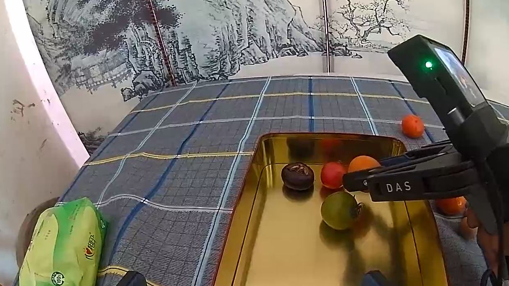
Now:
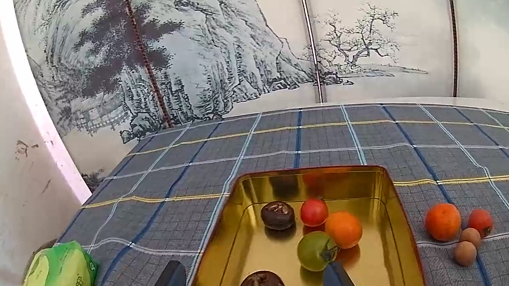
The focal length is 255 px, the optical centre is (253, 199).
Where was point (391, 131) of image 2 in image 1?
[400, 107]
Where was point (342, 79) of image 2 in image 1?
[352, 52]
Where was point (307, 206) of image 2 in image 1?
[328, 169]
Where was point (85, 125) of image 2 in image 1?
[85, 83]
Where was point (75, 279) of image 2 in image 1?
[87, 237]
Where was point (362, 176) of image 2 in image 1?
[379, 146]
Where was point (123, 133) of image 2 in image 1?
[124, 90]
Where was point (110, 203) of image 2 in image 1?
[117, 160]
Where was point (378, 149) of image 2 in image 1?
[389, 123]
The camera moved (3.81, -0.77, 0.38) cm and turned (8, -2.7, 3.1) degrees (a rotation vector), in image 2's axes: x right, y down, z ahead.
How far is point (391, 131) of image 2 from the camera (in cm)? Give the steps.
Match in image 1: (400, 107)
Lens distortion: too large to triangulate
Depth by eye ≈ 42.2 cm
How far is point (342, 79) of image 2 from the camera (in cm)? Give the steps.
Match in image 1: (352, 52)
Lens distortion: too large to triangulate
Depth by eye ≈ 68.3 cm
